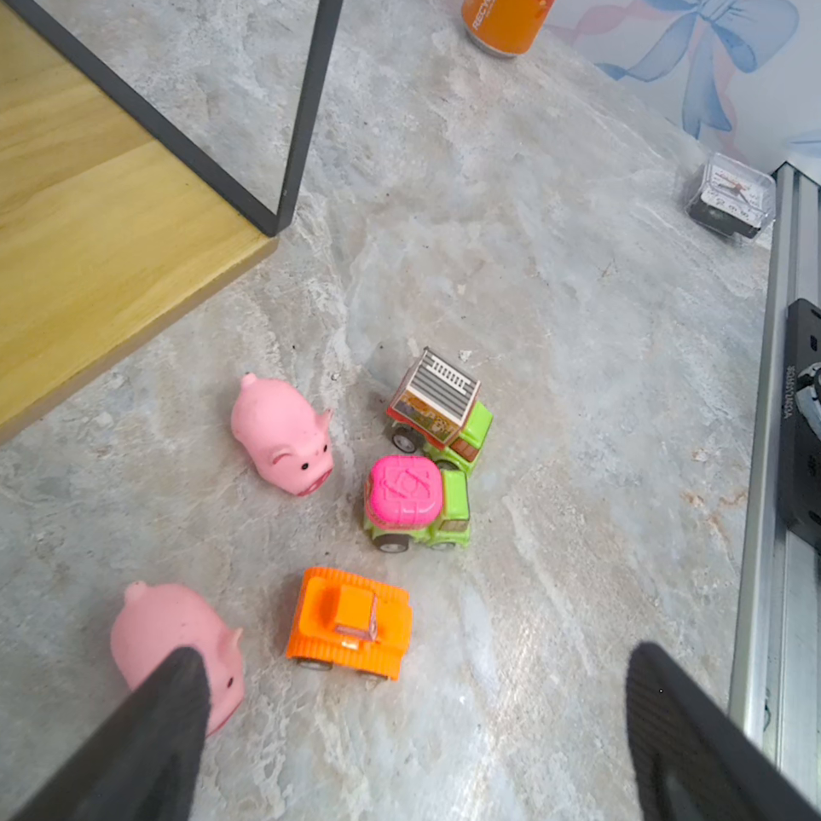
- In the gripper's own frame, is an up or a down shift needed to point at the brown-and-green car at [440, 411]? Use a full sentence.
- In the gripper frame, pointing straight at the brown-and-green car at [440, 411] requires the gripper to move down.
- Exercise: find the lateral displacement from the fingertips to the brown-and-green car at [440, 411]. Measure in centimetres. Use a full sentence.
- The lateral offset of the brown-and-green car at [440, 411] from the gripper fingertips is 1.2 cm right.
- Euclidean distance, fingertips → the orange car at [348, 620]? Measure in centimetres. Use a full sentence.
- The orange car at [348, 620] is located 10.5 cm from the end effector's fingertips.
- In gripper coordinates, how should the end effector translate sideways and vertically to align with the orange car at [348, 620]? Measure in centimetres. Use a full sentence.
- The alignment correction needed for the orange car at [348, 620] in the gripper frame is 2.1 cm left and 7.4 cm down.
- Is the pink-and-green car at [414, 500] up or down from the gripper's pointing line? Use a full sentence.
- In the gripper frame, the vertical direction toward the pink-and-green car at [414, 500] is down.
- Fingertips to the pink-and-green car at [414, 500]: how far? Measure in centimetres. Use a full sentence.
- The straight-line distance between the gripper tips and the pink-and-green car at [414, 500] is 12.6 cm.
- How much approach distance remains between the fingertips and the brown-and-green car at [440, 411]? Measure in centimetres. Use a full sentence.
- The brown-and-green car at [440, 411] lies ahead of the gripper tips, along the gripper axis, by 14.2 cm.
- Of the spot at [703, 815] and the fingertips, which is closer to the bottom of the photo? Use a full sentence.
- The spot at [703, 815] is closer to the bottom edge than the fingertips.
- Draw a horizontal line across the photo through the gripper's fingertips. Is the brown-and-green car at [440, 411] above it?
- Yes.
